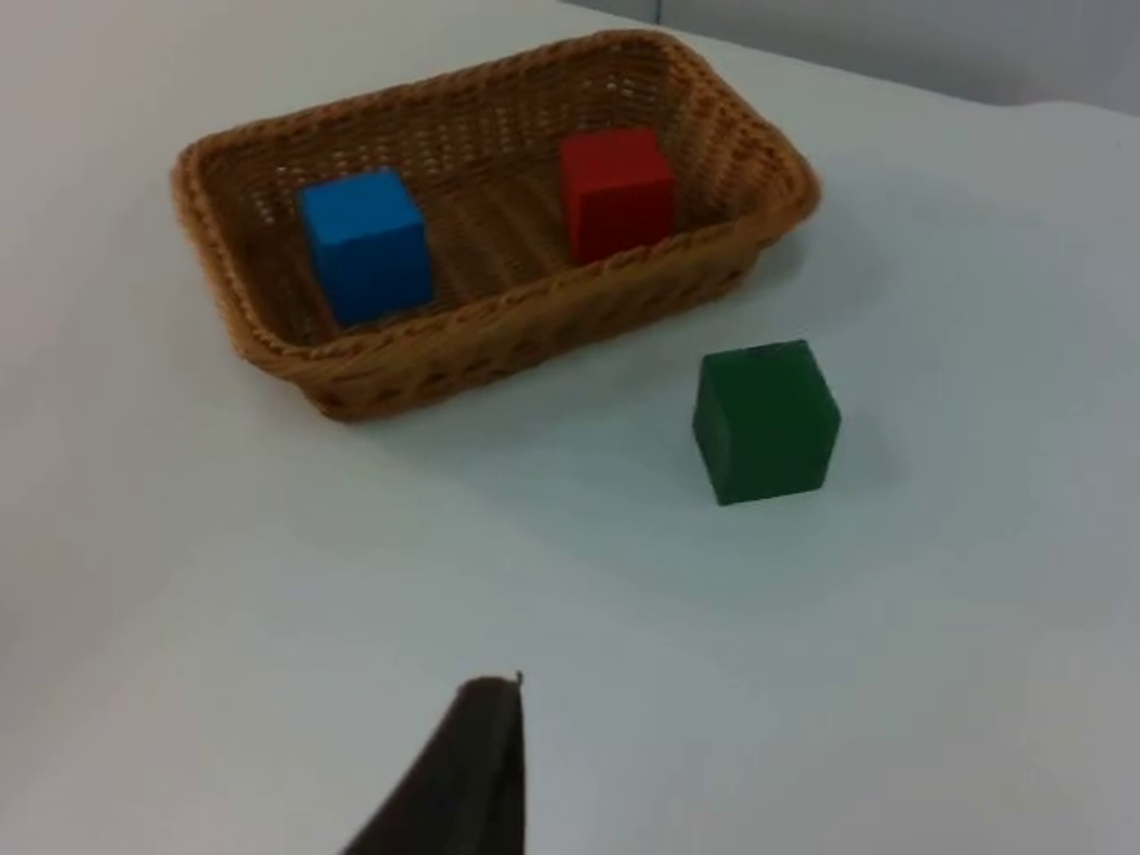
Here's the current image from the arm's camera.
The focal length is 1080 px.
Tell me how long the basket is, end to end. In mm, please. Just the number. -> 287
How far from the camera would you say the basket is (mm)? Just the number. -> 503
What's the depth of the green cube in this frame (mm)? Just the number. -> 450
